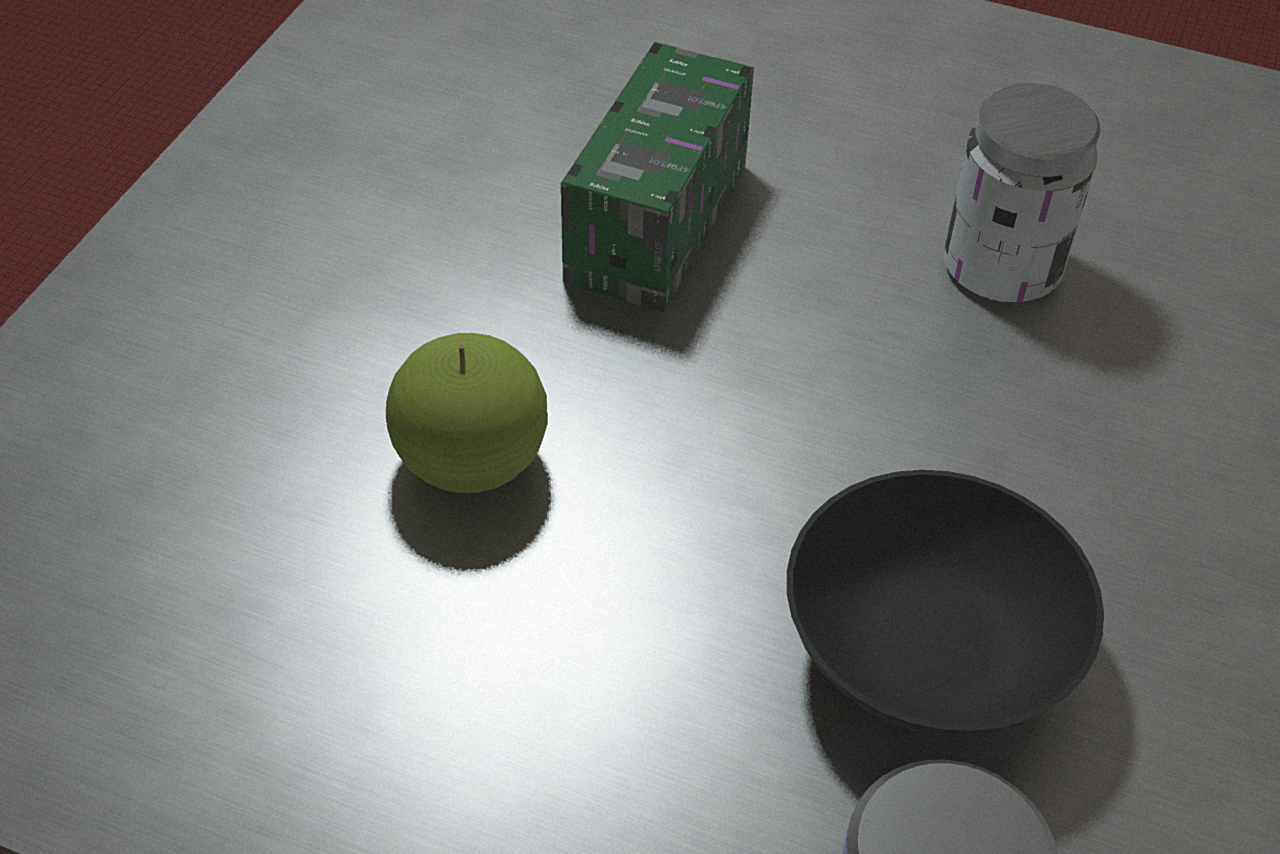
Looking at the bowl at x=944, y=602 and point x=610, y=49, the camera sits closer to the bowl at x=944, y=602.
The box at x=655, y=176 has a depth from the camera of 859 mm.
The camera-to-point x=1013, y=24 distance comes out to 1078 mm.
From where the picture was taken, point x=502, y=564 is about 784 mm away.
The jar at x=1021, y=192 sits 842 mm from the camera.
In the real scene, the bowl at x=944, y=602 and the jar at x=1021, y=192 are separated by 222 mm, point to point.
